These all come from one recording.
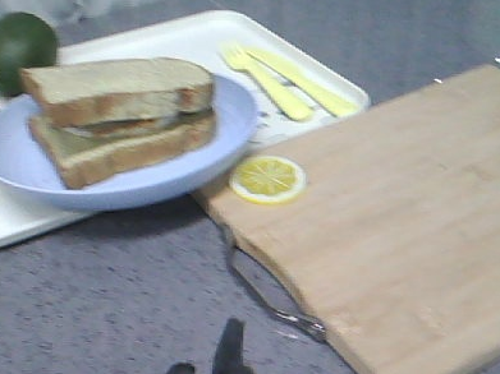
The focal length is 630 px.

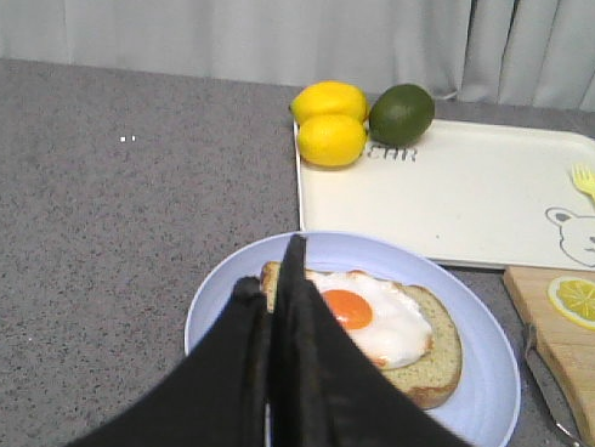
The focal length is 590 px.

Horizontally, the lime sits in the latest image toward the right.
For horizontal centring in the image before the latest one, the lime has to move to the right.
